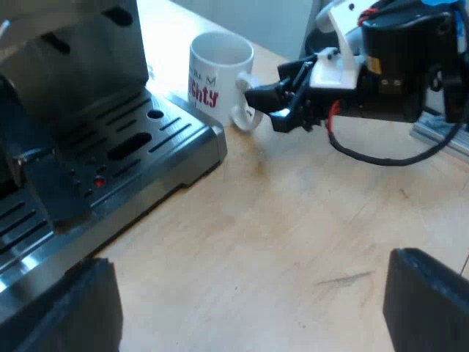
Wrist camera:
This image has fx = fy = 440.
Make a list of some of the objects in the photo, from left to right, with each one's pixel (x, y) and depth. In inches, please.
silver espresso machine: [87, 150]; 17.8 in
white mug: [220, 65]; 20.5 in

